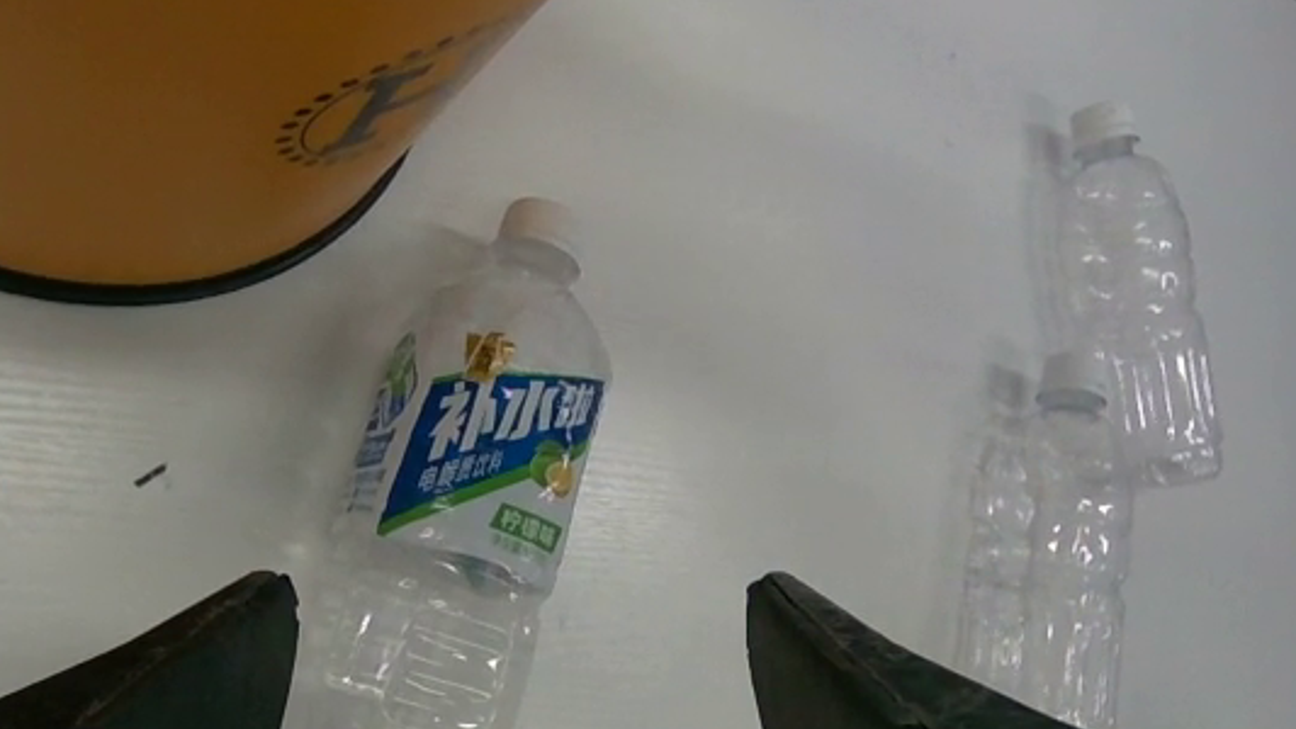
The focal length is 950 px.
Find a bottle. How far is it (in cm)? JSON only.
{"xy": [468, 470], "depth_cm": 28.0}
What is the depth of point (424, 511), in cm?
27.6
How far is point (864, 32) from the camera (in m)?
0.472
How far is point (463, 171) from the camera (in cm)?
35.6
